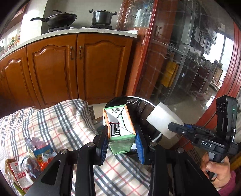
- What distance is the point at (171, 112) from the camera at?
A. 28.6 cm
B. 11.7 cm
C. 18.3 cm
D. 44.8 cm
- C
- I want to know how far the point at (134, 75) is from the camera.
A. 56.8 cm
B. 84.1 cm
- B
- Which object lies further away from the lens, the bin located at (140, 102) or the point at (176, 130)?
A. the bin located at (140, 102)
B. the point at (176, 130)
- A
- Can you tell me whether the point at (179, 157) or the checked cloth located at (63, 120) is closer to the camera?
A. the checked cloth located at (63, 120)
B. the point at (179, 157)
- B
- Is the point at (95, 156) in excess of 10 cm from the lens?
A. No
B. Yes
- A
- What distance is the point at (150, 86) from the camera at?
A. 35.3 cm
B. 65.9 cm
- B
